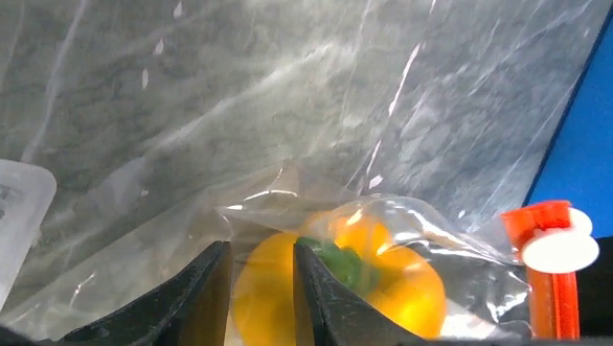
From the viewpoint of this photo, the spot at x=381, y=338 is 72 millimetres away.
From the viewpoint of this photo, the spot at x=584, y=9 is 268 millimetres away.
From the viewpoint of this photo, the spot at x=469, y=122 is 245 millimetres away.
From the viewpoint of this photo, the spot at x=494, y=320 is 199 millimetres away.
